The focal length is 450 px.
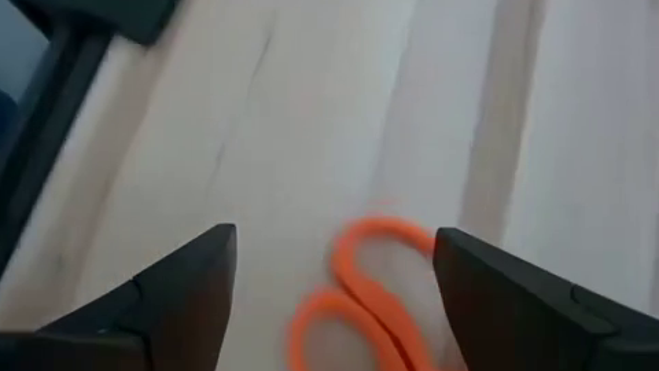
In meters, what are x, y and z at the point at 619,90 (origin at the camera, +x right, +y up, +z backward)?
(0.100, 0.033, -0.160)

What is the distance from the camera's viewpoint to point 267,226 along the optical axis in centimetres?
14.3

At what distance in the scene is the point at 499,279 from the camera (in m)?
0.080

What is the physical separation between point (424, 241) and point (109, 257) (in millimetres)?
100

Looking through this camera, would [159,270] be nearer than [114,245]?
Yes

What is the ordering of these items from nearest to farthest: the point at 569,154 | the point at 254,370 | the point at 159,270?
the point at 159,270, the point at 254,370, the point at 569,154

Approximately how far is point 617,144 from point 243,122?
0.125m

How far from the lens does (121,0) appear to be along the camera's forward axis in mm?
157

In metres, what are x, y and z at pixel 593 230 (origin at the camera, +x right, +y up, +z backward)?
(0.083, -0.014, -0.146)

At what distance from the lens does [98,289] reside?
13.6cm

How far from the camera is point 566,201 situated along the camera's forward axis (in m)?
0.148

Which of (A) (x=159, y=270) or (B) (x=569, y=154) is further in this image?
(B) (x=569, y=154)

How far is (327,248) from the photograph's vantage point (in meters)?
0.142

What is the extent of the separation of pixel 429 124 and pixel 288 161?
49mm

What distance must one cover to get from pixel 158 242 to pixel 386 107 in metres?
0.089

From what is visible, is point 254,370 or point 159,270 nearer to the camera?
point 159,270

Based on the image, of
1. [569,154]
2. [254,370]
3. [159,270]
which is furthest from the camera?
[569,154]

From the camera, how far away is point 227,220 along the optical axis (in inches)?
5.64

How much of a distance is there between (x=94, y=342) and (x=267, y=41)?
0.441 feet

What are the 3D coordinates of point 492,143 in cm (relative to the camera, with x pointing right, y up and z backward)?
(5.4, 1.4, -15.3)

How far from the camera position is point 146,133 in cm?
15.0

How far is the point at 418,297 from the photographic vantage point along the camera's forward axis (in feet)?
0.455
